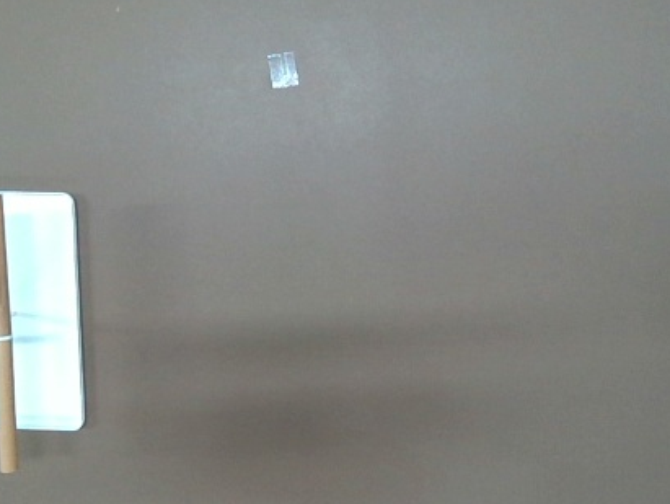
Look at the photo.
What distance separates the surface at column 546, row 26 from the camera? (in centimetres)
58.8
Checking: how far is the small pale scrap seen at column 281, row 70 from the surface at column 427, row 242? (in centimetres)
20.8
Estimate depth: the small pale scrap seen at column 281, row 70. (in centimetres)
58.4
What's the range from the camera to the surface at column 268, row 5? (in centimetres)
57.7
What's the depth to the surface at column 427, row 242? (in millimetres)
605
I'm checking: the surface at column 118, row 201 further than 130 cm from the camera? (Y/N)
N
